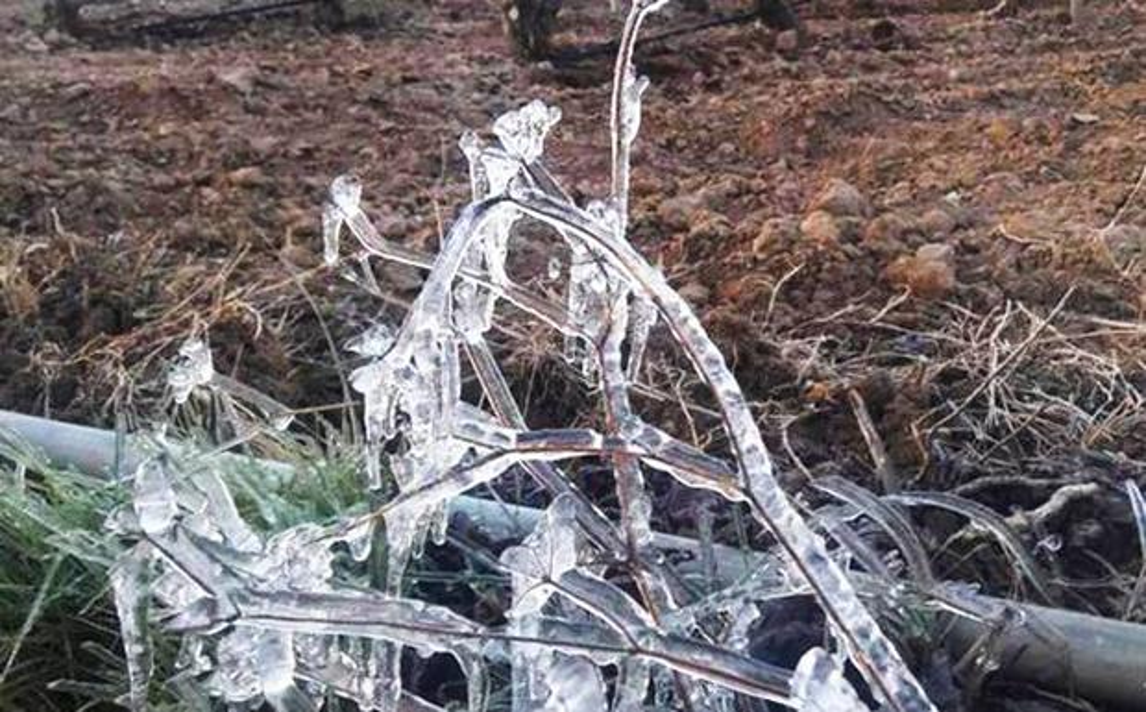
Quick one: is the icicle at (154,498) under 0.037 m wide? Yes.
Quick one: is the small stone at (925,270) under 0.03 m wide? No.
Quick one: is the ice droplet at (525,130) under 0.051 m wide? Yes.
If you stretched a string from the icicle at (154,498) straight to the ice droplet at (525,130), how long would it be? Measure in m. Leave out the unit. 0.24
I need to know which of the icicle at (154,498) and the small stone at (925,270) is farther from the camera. small stone
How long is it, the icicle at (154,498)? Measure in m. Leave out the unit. 0.03
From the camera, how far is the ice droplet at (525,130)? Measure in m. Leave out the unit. 1.27
